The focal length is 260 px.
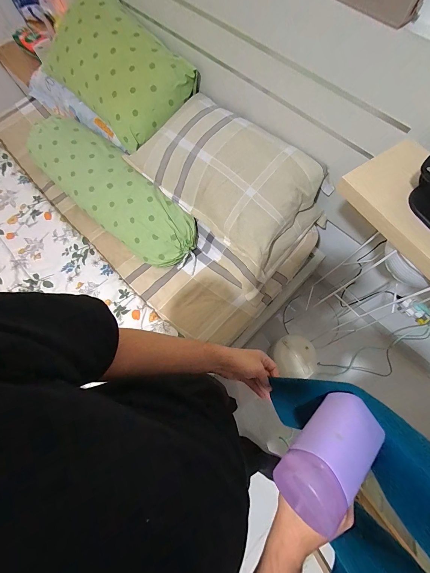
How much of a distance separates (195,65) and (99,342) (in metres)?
0.952

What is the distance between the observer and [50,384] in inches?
14.85

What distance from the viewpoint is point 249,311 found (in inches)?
35.74

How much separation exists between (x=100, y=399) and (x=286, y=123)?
0.878 m

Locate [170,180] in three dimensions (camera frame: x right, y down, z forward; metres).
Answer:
(-0.154, -0.371, 0.892)

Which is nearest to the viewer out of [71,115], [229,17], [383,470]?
[383,470]

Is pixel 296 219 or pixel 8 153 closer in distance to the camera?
pixel 296 219

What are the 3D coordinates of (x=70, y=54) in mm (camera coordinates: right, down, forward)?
(-493, -800, 874)

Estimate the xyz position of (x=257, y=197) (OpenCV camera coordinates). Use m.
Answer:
(0.129, -0.271, 0.763)

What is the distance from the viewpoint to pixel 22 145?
1161 mm

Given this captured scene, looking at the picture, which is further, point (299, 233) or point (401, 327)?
point (401, 327)

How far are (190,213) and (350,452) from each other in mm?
784

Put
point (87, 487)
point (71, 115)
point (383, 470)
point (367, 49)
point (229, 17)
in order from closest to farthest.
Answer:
1. point (383, 470)
2. point (87, 487)
3. point (367, 49)
4. point (229, 17)
5. point (71, 115)

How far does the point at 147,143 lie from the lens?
3.034ft

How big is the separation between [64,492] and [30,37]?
1752 mm

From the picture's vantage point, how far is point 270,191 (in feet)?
2.484

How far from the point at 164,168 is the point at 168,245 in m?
0.266

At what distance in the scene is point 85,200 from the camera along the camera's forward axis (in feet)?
3.206

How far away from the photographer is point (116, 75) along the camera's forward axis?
85.5 centimetres

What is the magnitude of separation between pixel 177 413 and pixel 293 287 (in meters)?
0.841

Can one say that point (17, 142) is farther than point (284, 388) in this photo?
Yes

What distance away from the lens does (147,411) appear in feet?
1.363

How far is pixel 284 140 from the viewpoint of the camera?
80.6cm
